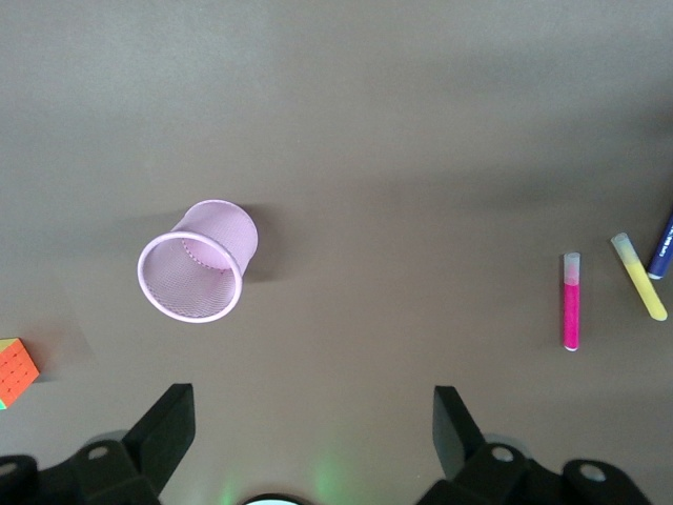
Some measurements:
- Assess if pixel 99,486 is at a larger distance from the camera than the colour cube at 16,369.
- No.
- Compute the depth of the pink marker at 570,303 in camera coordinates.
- The pink marker at 570,303 sits about 46.8 centimetres away.
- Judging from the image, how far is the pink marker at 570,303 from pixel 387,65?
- roughly 33.4 centimetres
